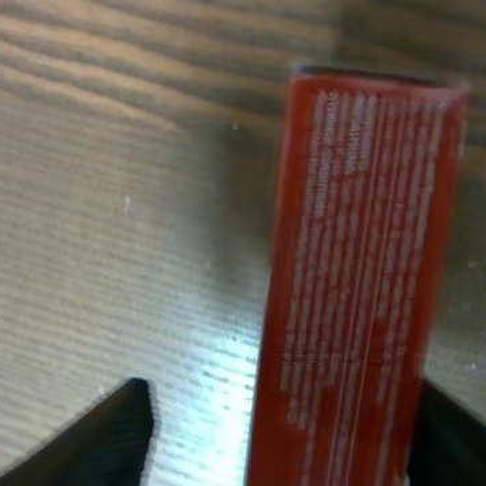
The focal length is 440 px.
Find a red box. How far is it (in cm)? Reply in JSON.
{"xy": [375, 123], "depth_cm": 6.6}
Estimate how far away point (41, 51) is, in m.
0.15
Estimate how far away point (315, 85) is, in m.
0.07
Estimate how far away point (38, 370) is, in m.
0.16
